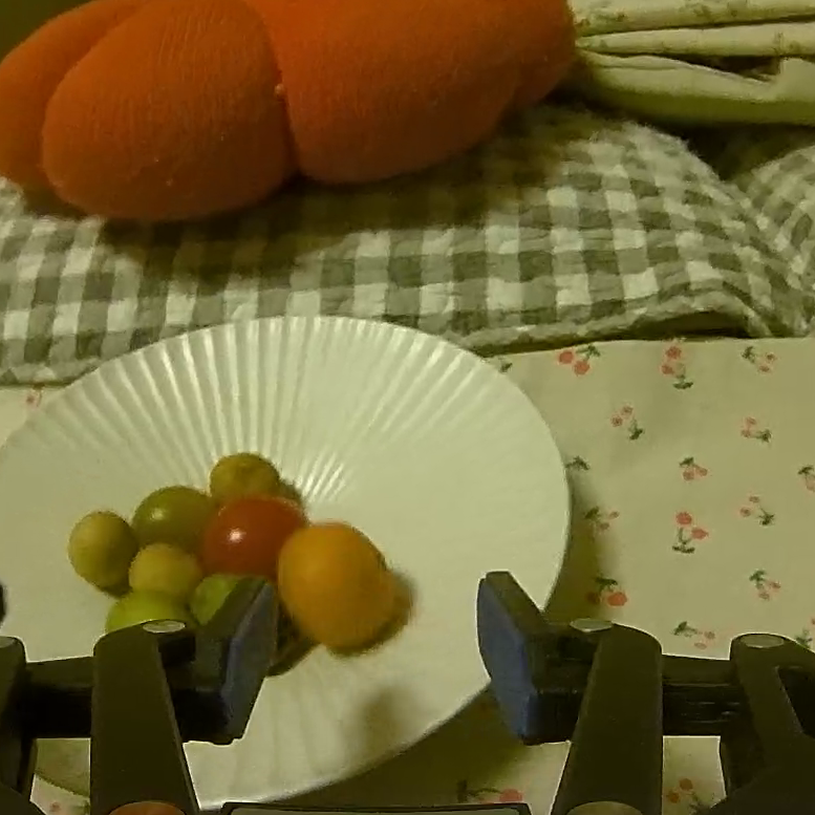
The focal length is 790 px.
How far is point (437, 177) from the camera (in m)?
0.39
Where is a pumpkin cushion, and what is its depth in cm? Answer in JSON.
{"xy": [175, 98], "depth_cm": 32.7}
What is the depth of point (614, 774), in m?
0.06
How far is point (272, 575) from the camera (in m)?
0.24
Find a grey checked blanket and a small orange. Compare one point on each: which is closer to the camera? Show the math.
Grey checked blanket: at (583, 226), depth ~ 36.2 cm
Small orange: at (338, 590), depth ~ 21.5 cm
Depths: 21.5 < 36.2
Closer to the camera: small orange
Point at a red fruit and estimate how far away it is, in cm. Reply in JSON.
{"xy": [245, 538], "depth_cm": 24.3}
